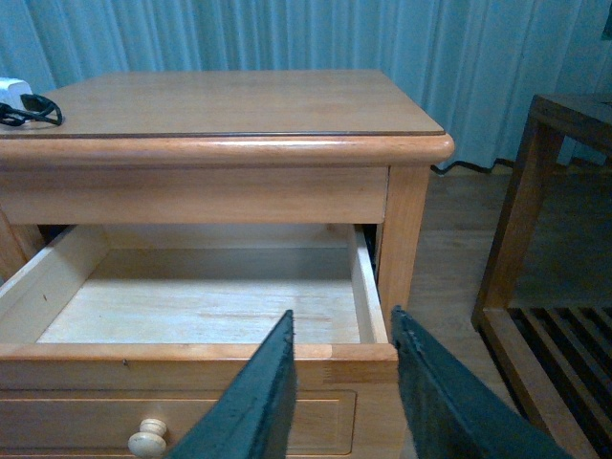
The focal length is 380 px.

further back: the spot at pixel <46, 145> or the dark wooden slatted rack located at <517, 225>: The dark wooden slatted rack located at <517, 225>
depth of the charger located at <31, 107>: 346 millimetres
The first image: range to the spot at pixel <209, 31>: 1246 millimetres
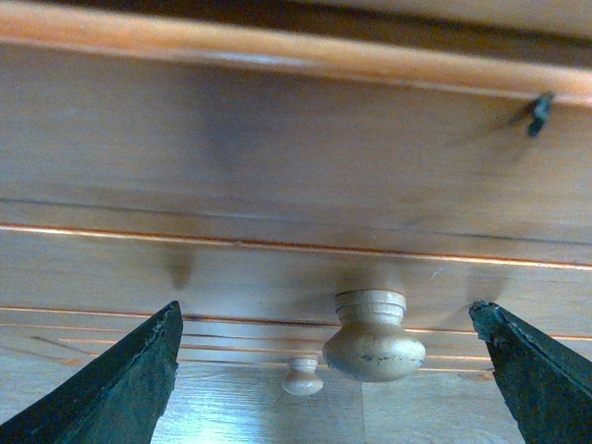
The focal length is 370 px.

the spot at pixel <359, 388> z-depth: 398 millimetres
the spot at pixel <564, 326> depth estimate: 117 millimetres
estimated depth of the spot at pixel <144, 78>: 40 millimetres
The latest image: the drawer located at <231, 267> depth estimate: 80 millimetres
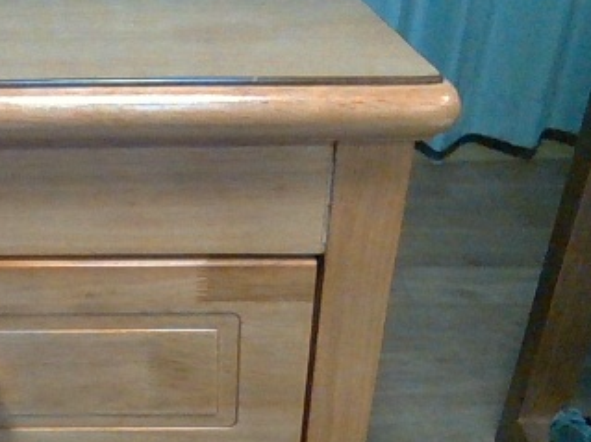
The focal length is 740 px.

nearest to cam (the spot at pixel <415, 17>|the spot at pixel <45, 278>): The spot at pixel <45, 278>
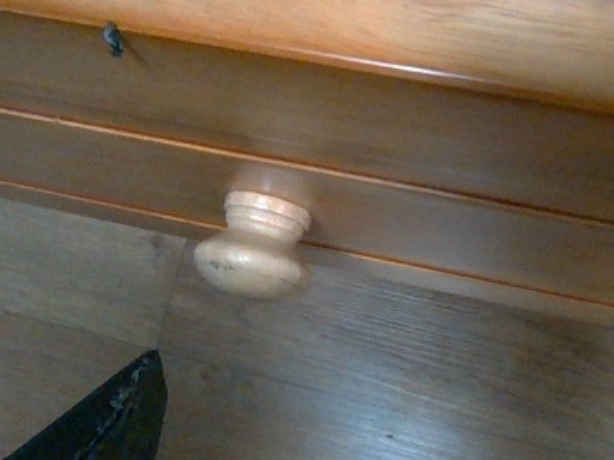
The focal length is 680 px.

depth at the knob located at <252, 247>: 134 millimetres
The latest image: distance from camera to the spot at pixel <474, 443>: 444 millimetres
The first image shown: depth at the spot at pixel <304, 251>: 518 millimetres
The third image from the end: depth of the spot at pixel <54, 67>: 39 millimetres
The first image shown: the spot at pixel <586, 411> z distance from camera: 581 millimetres
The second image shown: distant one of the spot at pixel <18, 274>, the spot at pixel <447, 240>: The spot at pixel <18, 274>
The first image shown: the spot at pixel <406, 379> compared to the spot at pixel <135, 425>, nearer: The spot at pixel <406, 379>
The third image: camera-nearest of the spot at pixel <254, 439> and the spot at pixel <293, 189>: The spot at pixel <293, 189>
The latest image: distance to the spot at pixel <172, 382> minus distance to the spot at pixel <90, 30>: 411 millimetres
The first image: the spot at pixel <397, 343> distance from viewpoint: 99 millimetres
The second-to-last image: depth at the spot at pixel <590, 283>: 733 millimetres
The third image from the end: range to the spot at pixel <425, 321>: 117 millimetres
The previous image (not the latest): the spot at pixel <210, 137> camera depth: 331 millimetres
